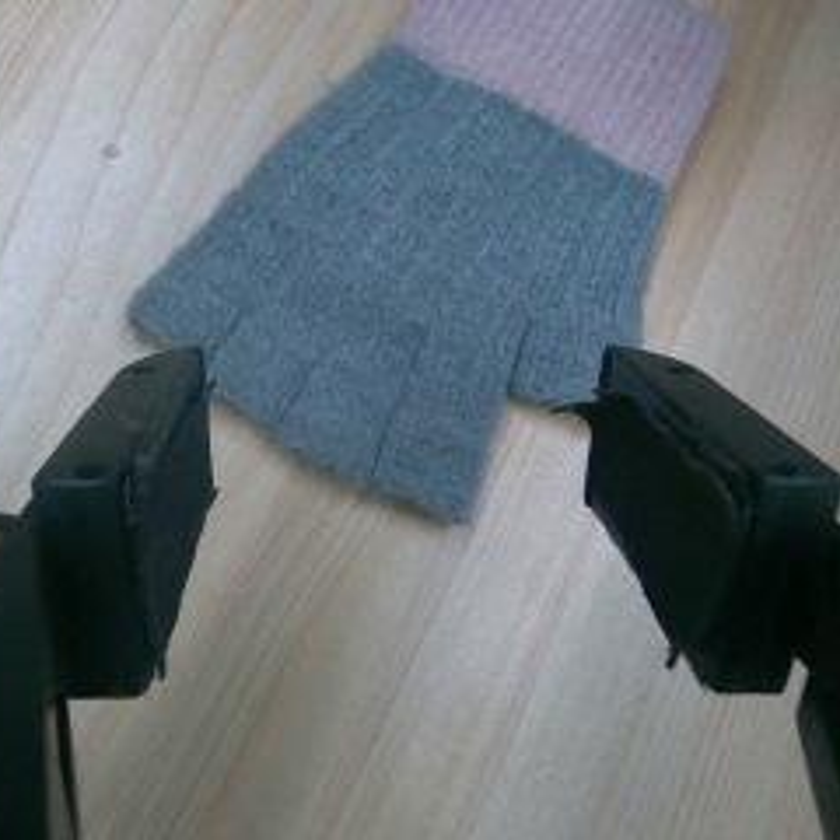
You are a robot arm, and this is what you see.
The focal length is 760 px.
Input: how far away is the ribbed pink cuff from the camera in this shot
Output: 21.6 cm, roughly.
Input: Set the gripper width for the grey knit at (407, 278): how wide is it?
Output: It's about 9.8 cm across.
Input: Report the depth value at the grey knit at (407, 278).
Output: The depth is 19.2 cm.
